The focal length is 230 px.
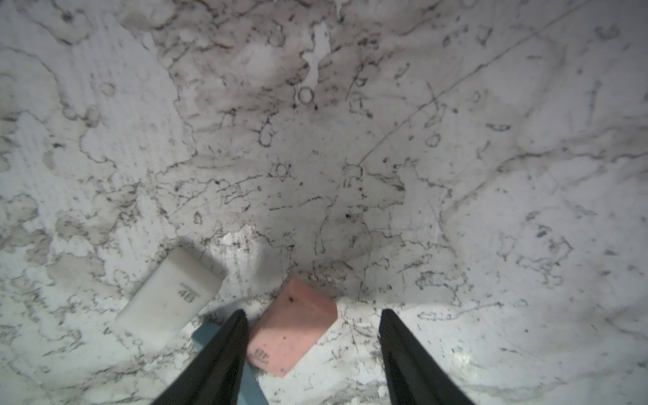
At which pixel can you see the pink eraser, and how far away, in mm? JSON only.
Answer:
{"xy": [294, 329], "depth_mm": 103}

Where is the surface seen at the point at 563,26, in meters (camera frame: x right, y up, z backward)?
(0.080, 0.051, -0.073)

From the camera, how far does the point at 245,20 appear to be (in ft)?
0.24

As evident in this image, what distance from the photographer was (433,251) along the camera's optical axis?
0.10 metres

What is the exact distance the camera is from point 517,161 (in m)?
0.09

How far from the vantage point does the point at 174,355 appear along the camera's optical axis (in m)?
0.12

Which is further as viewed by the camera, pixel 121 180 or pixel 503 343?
pixel 503 343

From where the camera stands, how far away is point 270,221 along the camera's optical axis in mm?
97

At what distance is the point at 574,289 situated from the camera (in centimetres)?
10.4

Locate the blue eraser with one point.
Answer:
[207, 333]

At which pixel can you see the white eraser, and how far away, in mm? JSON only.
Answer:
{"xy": [172, 291], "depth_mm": 96}

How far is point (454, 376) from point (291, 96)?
0.16 metres

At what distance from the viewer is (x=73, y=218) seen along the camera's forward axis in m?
0.10

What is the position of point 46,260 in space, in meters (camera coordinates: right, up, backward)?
(-0.124, -0.028, -0.104)

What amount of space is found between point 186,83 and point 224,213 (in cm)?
4.7

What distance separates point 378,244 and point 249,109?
73mm

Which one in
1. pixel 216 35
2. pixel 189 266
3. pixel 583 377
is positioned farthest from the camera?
pixel 583 377

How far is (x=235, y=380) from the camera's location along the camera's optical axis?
0.271ft

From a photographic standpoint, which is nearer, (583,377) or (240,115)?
(240,115)
